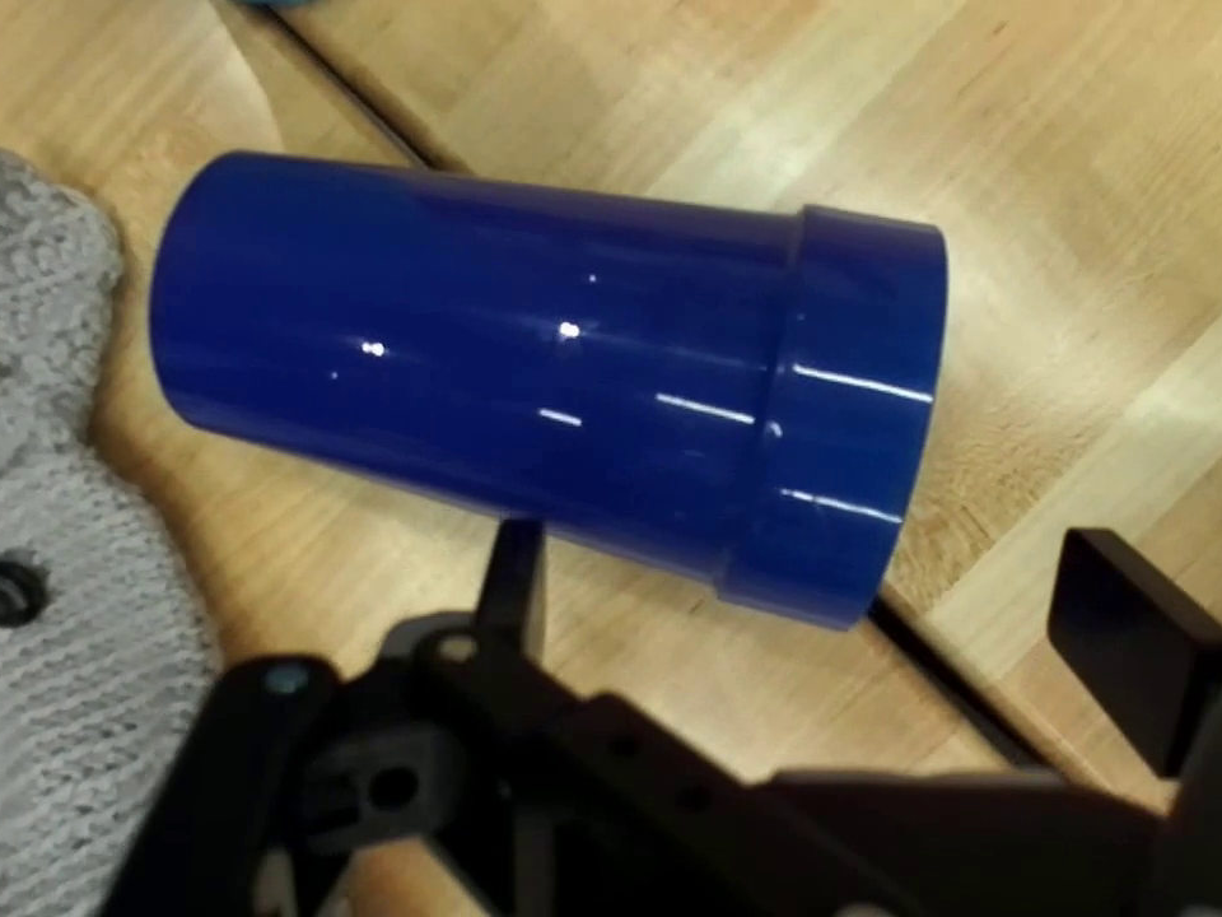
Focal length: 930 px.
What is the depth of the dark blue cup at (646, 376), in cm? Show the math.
Real size ≈ 15.3 cm
Endpoints: (154, 269), (925, 437)
Size in pixels = sqrt((925 - 154)^2 + (437 - 269)^2) = 789 px
Depth = focal length * real size / size in pixels = 930 * 15.3 / 789 = 18.0 cm
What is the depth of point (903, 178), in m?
0.249
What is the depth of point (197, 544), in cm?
25.3
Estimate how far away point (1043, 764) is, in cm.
25.8
